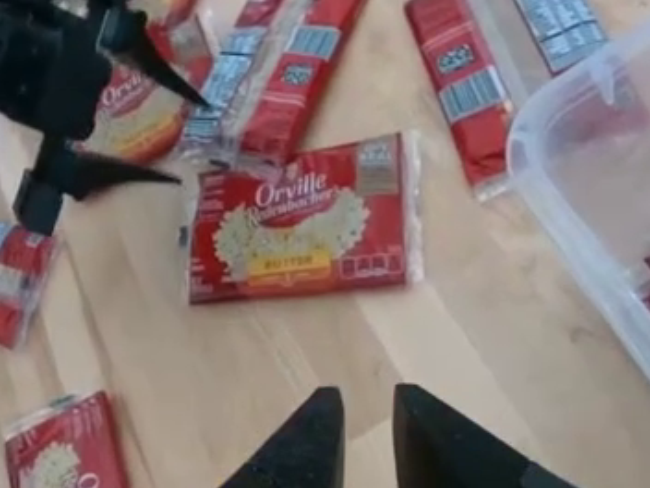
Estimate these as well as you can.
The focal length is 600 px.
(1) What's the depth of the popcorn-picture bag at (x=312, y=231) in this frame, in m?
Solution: 0.405 m
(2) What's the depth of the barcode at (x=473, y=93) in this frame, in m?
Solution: 0.388 m
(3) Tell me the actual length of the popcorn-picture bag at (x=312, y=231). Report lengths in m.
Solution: 0.167 m
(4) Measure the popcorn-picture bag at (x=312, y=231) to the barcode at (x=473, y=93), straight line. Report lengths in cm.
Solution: 13.8 cm
